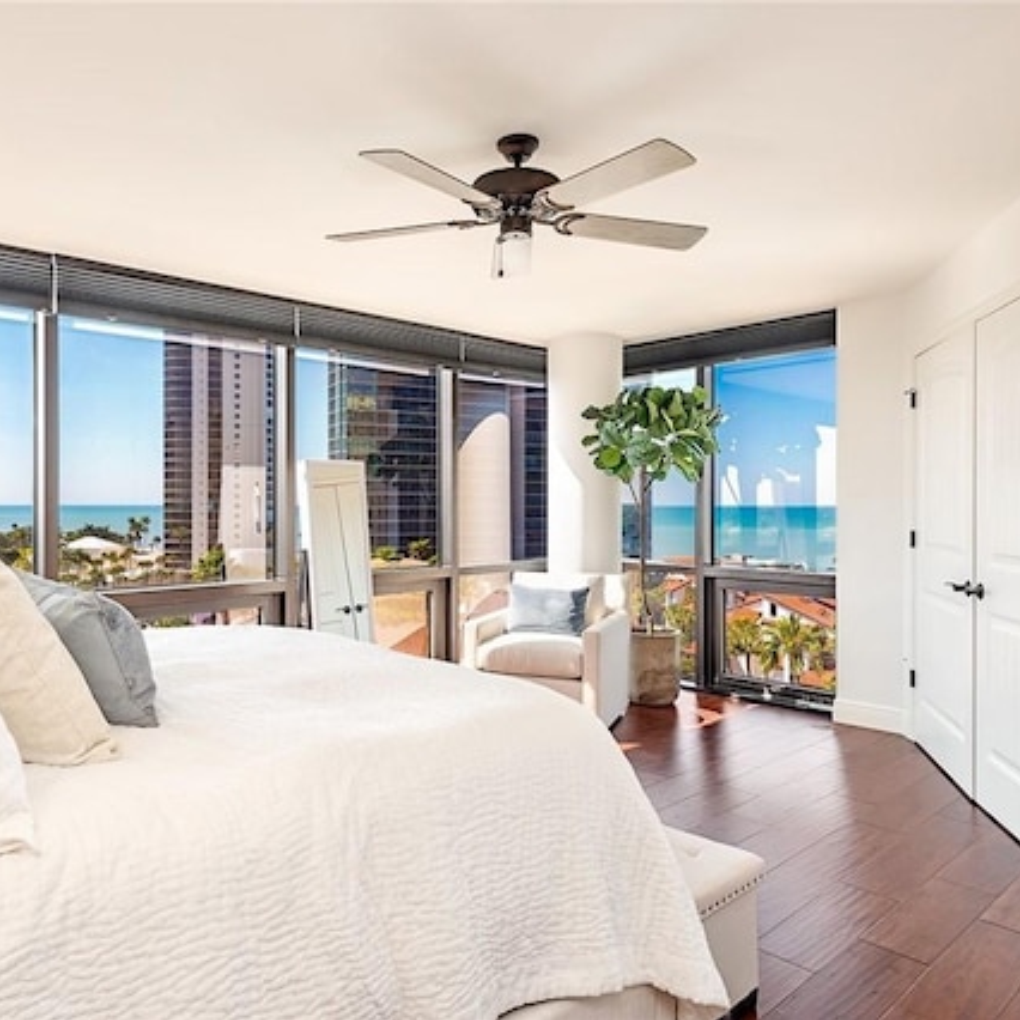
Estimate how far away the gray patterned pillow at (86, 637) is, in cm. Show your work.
Opposite edges: (19, 573), (157, 725)
True span ≈ 42.0 cm
Apparent span = √((157 − 19)² + (725 − 573)²) = 205 px
Focal length ≈ 830 px
Distance = focal length × true span ÷ apparent span = 830 × 42.0 ÷ 205 = 170.0 cm
